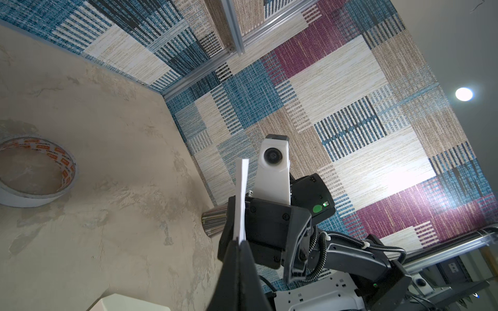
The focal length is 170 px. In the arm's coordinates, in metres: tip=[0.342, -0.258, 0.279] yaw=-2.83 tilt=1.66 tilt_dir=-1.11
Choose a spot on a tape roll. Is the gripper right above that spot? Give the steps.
Tape roll: at (35, 172)
Where the gripper would land: below the picture
Offset right in the picture ≈ -0.128 m
Offset up in the picture ≈ 0.155 m
Picture right, in the arm's axes = (cos(yaw), sin(yaw)) = (cos(-2.83), sin(-2.83)) = (-0.952, -0.307)
Picture up, in the arm's axes = (-sin(yaw), cos(yaw)) = (0.307, -0.952)
Move = offset right × picture right + offset up × picture up = -0.128 × (-0.952, -0.307) + 0.155 × (0.307, -0.952) = (0.169, -0.108) m
New position = tip + move = (0.342, -0.258) + (0.169, -0.108) = (0.511, -0.366) m
Length of the move = √(0.169² + (-0.108)²) = 0.201 m
Lined up (within 0.02 m)? 0.201 ≥ 0.02, so no
